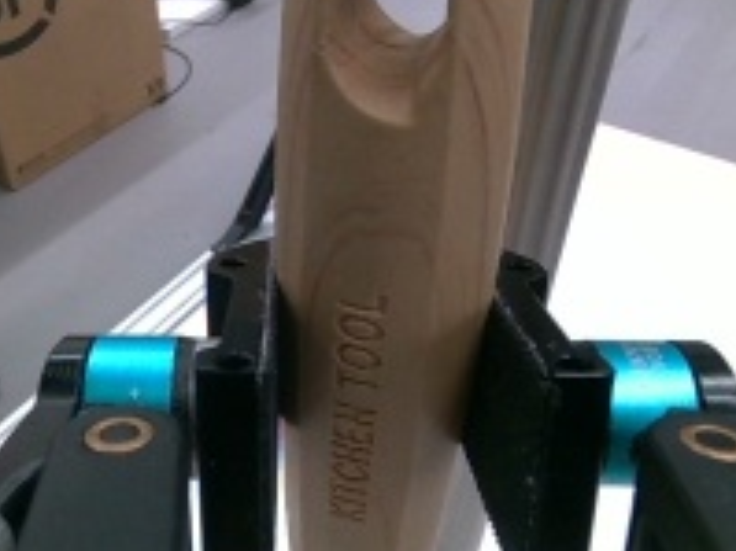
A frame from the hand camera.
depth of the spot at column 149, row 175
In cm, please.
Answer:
Maybe 178.7 cm.
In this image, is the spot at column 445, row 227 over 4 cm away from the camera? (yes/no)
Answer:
yes
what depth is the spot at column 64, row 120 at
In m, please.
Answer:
1.773 m, roughly.
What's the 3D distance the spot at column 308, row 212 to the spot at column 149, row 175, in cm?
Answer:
About 178.6 cm.
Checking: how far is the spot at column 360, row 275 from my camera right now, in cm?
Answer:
8.6 cm or so.
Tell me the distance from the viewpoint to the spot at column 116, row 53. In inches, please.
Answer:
The spot at column 116, row 53 sits about 72.3 in away.
